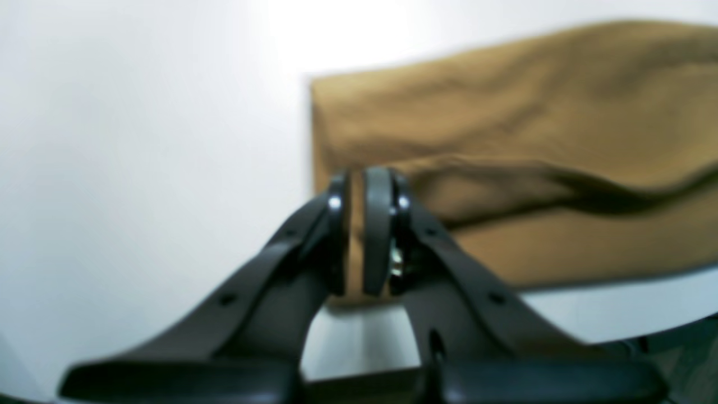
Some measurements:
Work out how far the point at (109, 67) is from the camera's viewpoint. (in centimeters) Just the number. 19.1
Could you tell me how far apart the point at (44, 196) and the point at (427, 42) really are? (in centimeters) Just the number. 26.5
The point at (84, 319) is less than 9 cm from camera, true? True or false? false
In this picture, how far from the camera is the point at (427, 42)? (in centimeters) Just the number. 19.4
